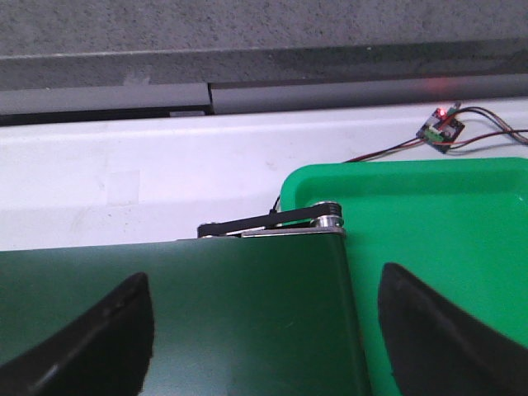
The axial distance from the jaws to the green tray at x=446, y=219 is 10 in.
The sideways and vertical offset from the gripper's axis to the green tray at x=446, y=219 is 7 in to the right and 4 in down.
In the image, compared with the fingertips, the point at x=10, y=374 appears lower.
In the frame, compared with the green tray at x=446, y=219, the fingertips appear lower.
